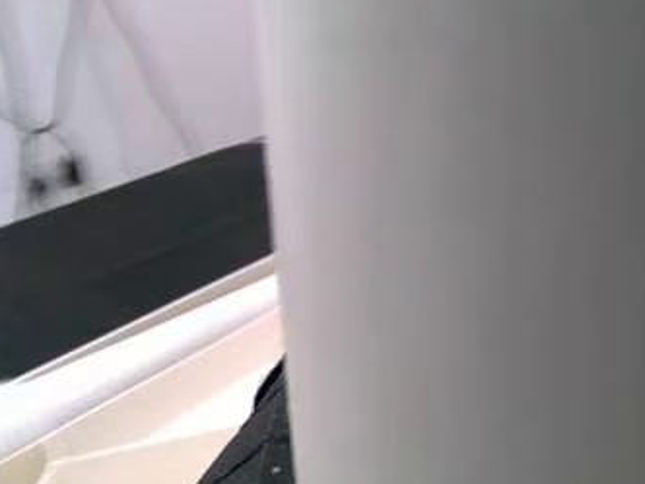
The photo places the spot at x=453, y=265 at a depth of five centimetres.
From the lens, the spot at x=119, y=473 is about thirty-seven centimetres away.
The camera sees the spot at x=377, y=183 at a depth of five centimetres.
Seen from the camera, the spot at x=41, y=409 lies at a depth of thirty-eight centimetres.
